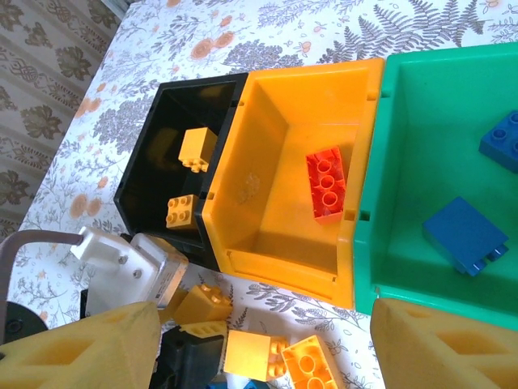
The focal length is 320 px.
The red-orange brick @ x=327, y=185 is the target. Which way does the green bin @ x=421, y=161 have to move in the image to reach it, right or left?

Left.

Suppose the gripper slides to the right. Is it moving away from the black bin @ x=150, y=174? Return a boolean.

True

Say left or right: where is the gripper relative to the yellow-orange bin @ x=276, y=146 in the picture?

Left.

